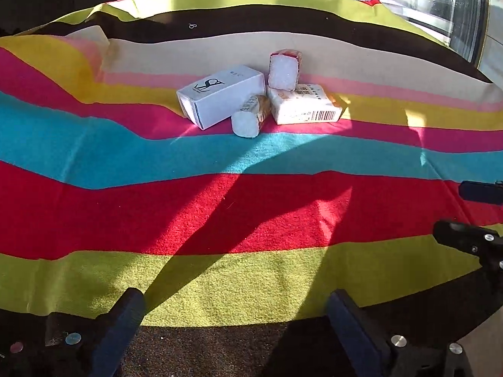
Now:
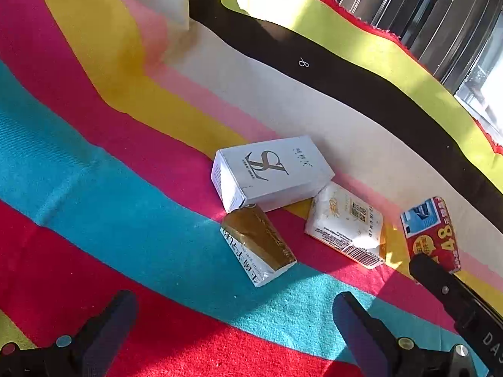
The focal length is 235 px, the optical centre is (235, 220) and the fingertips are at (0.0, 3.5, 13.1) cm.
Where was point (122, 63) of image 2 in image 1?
[81, 77]
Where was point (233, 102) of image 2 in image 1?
[161, 72]
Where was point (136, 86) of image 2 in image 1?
[95, 87]
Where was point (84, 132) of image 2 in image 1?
[77, 113]
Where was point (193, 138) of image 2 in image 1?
[146, 99]
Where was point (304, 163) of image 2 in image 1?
[236, 75]
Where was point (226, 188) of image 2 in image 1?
[188, 108]
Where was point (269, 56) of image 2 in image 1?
[169, 35]
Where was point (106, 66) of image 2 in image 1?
[73, 81]
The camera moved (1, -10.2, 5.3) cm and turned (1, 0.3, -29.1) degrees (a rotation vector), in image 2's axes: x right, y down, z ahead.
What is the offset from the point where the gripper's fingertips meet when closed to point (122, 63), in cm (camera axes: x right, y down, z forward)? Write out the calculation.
Same point in image 1: (81, 77)
Lens distortion: significant, but it mostly cancels in the depth
With the camera's turn undone = (81, 77) rotated by (-1, -0.3, 29.1) degrees = (168, 26)
Parallax in x = 168 - 122 = 46 px
Pixels from centre = 168 - 235 = -67 px
Depth = (focal length * move right - pixels from centre * move ahead) / parallax = (235 * 1 - (-67) * 5.3) / 46 = (235 - (-355.1)) / 46 = 590.1 / 46 = 12.8 cm
Right of the camera ≈ -8.3 cm
Down from the camera ≈ -11.5 cm
Offset = (right, down, depth) - fingertips = (-8.3, -11.5, 12.8) - (0.0, 3.5, 13.1) = (-8.3, -15.0, -0.3) cm
Between the fingers? no
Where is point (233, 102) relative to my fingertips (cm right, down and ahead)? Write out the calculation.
Same point in image 1: (161, 72)
Lens distortion: too large to triangulate
Depth ≈ 21.2 cm
Right of the camera ≈ -0.2 cm
Down from the camera ≈ -11.8 cm
Offset = (right, down, depth) - fingertips = (-0.2, -11.8, 21.2) - (0.0, 3.5, 13.1) = (-0.2, -15.3, 8.1) cm
Between the fingers? no
